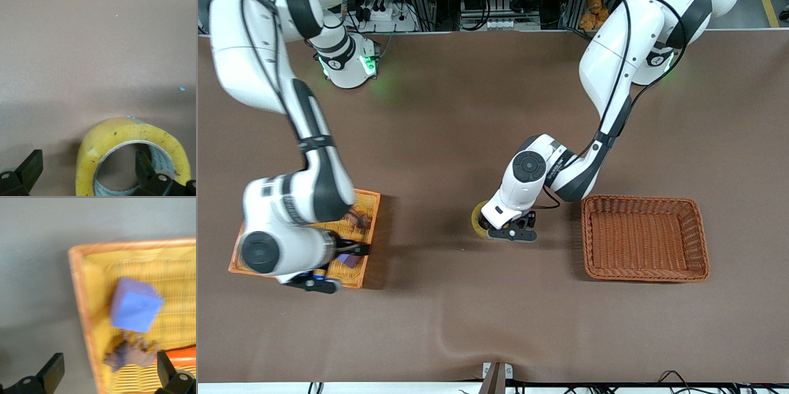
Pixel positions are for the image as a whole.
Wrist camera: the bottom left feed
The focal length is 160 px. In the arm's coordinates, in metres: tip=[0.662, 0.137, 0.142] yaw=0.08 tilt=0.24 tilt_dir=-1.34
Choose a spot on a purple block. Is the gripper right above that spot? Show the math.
Purple block: at (134, 305)
Where the gripper would land: (112, 316)
Offset right in the picture: about 0.034 m
Offset up in the picture: about 0.022 m
Picture right, in the arm's axes = (cos(yaw), sin(yaw)) = (cos(0.08), sin(0.08)) = (0.997, 0.080)
Picture up, in the arm's axes = (-sin(yaw), cos(yaw)) = (-0.080, 0.997)
Move = offset right * picture right + offset up * picture up = 0.034 * (0.997, 0.080) + 0.022 * (-0.080, 0.997) = (0.032, 0.025) m
New position = tip + move = (0.662, 0.137) + (0.032, 0.025) = (0.694, 0.162) m
Length of the move = sqrt(0.032^2 + 0.025^2) = 0.041 m
Lined up (within 0.02 m)? 0.041 >= 0.02, so no
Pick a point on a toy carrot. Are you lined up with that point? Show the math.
Toy carrot: at (194, 357)
Where the gripper would land: (112, 316)
Offset right in the picture: about 0.165 m
Offset up in the picture: about -0.117 m
Picture right, in the arm's axes = (cos(yaw), sin(yaw)) = (cos(0.08), sin(0.08)) = (0.997, 0.080)
Picture up, in the arm's axes = (-sin(yaw), cos(yaw)) = (-0.080, 0.997)
Move = offset right * picture right + offset up * picture up = 0.165 * (0.997, 0.080) + (-0.117) * (-0.080, 0.997) = (0.174, -0.103) m
New position = tip + move = (0.662, 0.137) + (0.174, -0.103) = (0.836, 0.034) m
Length of the move = sqrt(0.174^2 + (-0.103)^2) = 0.202 m
Lined up (within 0.02 m)? 0.202 >= 0.02, so no
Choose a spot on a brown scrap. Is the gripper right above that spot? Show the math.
Brown scrap: at (129, 355)
Where the gripper would land: (112, 316)
Offset right in the picture: about 0.028 m
Offset up in the picture: about -0.080 m
Picture right, in the arm's axes = (cos(yaw), sin(yaw)) = (cos(0.08), sin(0.08)) = (0.997, 0.080)
Picture up, in the arm's axes = (-sin(yaw), cos(yaw)) = (-0.080, 0.997)
Move = offset right * picture right + offset up * picture up = 0.028 * (0.997, 0.080) + (-0.080) * (-0.080, 0.997) = (0.034, -0.078) m
New position = tip + move = (0.662, 0.137) + (0.034, -0.078) = (0.696, 0.059) m
Length of the move = sqrt(0.034^2 + (-0.078)^2) = 0.085 m
Lined up (within 0.02 m)? 0.085 >= 0.02, so no
